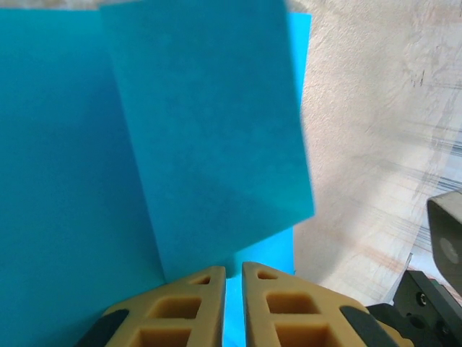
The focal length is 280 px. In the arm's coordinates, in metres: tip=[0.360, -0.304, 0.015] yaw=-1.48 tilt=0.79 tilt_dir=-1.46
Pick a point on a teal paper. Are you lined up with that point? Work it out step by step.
Teal paper: pixel (203, 68)
Going straight down, the gripper lands at: (230, 274)
Error right in the picture ≈ -0.010 m
Error up in the picture ≈ 0.066 m
Picture right, in the arm's axes = (cos(yaw), sin(yaw)) = (cos(-1.48), sin(-1.48)) = (0.091, -0.996)
Picture up, in the arm's axes = (-sin(yaw), cos(yaw)) = (0.996, 0.091)
Move = error right * picture right + error up * picture up = -0.010 * (0.091, -0.996) + 0.066 * (0.996, 0.091) = (0.065, 0.016) m
New position = tip + move = (0.360, -0.304) + (0.065, 0.016) = (0.425, -0.288) m
Length of the move = sqrt(0.065^2 + 0.016^2) = 0.067 m
Lined up (within 0.02 m)? 0.067 >= 0.02, so no
